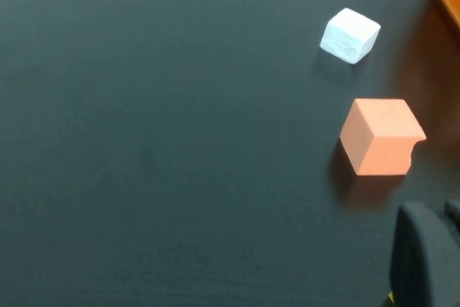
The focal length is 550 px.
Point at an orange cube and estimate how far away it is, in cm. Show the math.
Position in the image: (382, 130)
Edges: (341, 137), (425, 137)
Apparent size = 425 − 341 = 84 px
Real size ≈ 5.6 cm
Distance = focal length × real size ÷ apparent size = 550 × 5.6 ÷ 84 = 36.7 cm
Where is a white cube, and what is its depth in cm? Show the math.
Position in the image: (351, 34)
Edges: (327, 25), (372, 47)
Apparent size = √((372 − 327)² + (47 − 25)²) = 50 px
Real size ≈ 4.5 cm
Distance = focal length × real size ÷ apparent size = 550 × 4.5 ÷ 50 = 49.5 cm
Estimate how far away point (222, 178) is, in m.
0.348
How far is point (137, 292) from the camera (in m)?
0.281
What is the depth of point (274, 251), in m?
0.312
